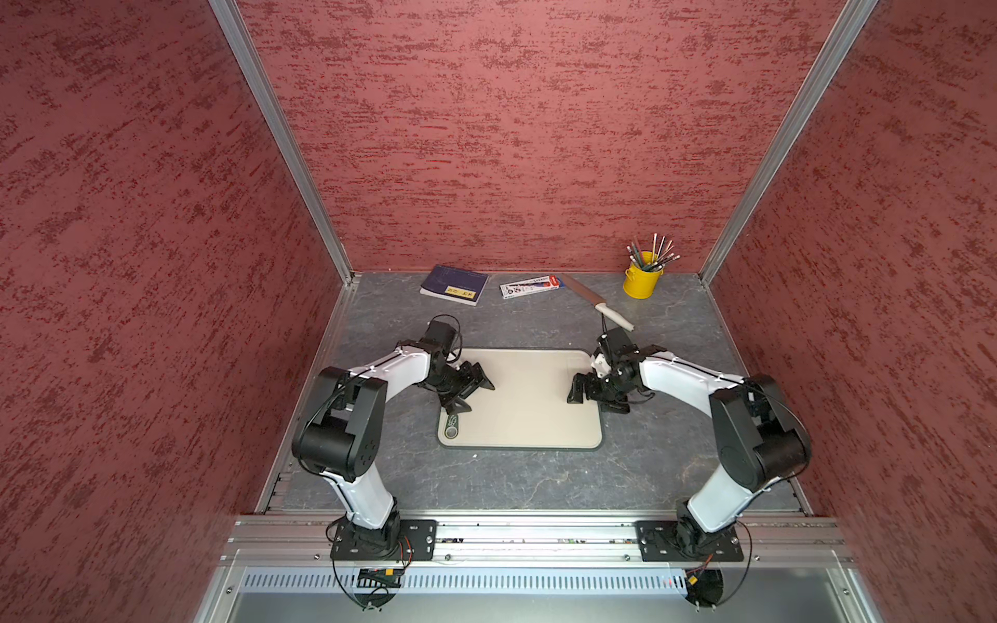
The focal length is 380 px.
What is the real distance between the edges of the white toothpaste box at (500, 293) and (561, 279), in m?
0.205
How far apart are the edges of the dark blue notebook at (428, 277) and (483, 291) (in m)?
0.187
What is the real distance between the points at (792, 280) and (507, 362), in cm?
73.0
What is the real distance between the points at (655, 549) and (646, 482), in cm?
12.8
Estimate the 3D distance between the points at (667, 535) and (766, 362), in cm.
53.4
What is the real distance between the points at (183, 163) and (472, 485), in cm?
81.7
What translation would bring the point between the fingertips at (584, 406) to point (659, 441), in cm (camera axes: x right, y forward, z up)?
17.2, -3.2, -7.6
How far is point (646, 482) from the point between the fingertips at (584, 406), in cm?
20.9
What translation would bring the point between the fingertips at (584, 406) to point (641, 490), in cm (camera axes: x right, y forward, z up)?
10.5, -10.2, -15.8
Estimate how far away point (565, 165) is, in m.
0.969
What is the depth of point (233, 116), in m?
0.759
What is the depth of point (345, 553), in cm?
73.6
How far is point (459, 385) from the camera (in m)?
0.830
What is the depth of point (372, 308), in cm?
114.8
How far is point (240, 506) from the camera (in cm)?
78.6
